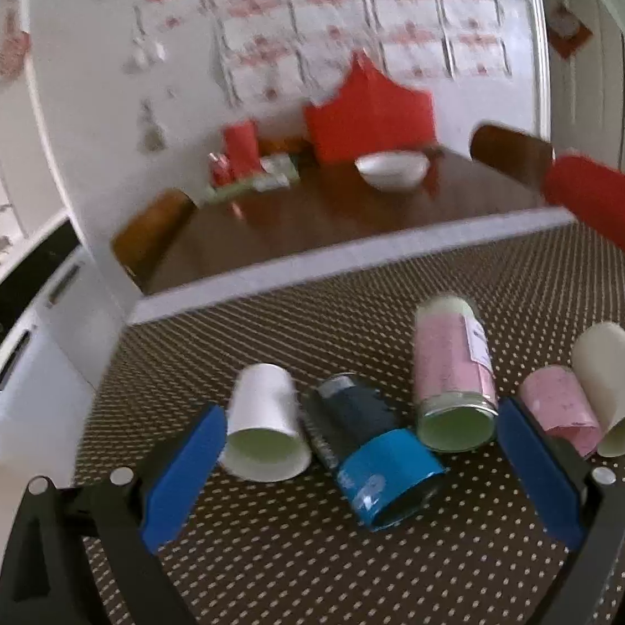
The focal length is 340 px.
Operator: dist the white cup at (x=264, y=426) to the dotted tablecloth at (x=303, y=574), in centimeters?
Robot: Around 11.3 cm
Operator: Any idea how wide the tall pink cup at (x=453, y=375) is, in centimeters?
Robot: Around 6.0 cm
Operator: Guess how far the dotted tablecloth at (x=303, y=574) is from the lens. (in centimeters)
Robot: Around 18.1 cm
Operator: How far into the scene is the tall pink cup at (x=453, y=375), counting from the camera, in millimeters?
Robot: Around 227 mm
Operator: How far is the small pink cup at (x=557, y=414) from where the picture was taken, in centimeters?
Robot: Around 19.1 cm
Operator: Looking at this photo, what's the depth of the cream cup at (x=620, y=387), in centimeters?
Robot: Around 18.5 cm
